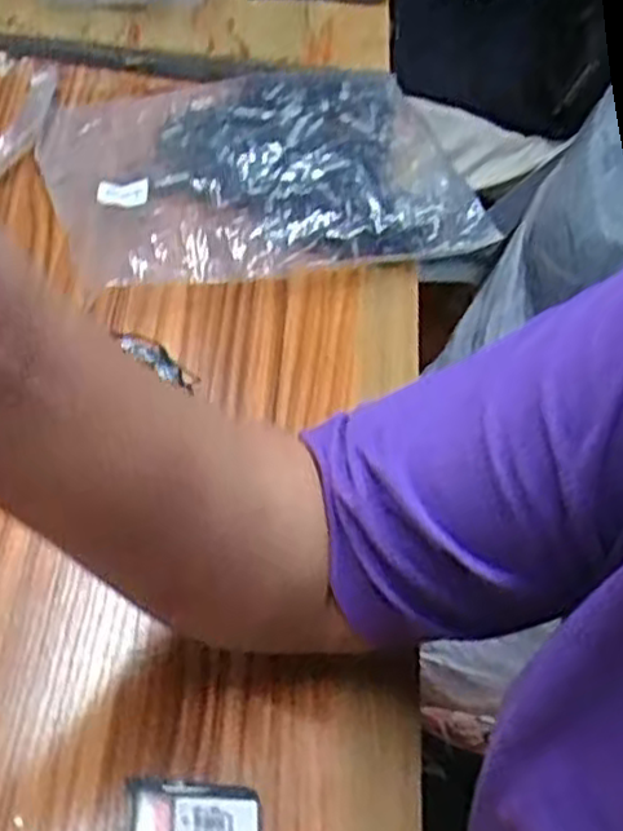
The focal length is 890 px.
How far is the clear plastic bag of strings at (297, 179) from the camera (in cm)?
55.8
